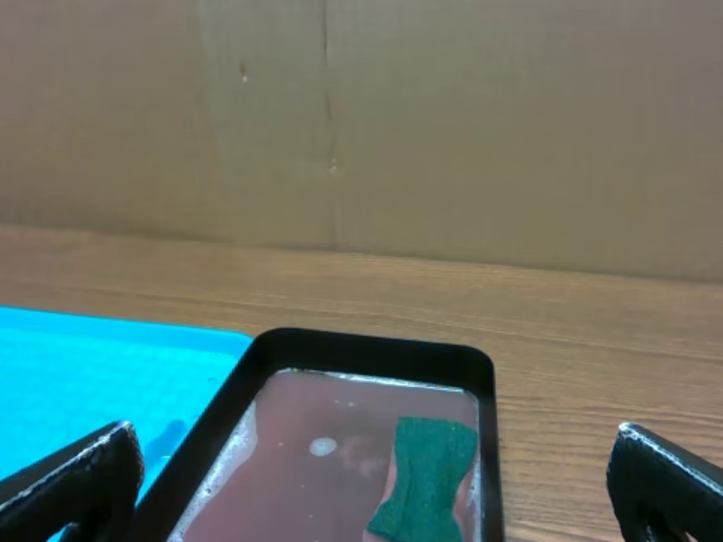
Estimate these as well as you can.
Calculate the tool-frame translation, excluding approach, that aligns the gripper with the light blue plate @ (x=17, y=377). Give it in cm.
left: 30.0, then down: 18.0
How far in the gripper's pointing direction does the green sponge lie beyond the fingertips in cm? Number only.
18.6
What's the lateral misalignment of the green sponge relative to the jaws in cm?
right: 4.2
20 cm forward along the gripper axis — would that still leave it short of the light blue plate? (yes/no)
Yes
